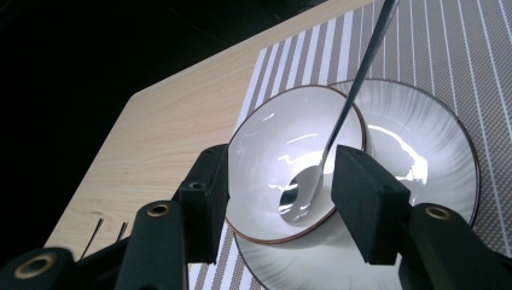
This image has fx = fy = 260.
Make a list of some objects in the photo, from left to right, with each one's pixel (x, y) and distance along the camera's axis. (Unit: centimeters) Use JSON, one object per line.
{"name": "metal spoon", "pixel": [296, 199], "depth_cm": 19.9}
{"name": "white plate", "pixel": [417, 138], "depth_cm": 18.9}
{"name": "striped placemat", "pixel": [459, 52], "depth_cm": 21.7}

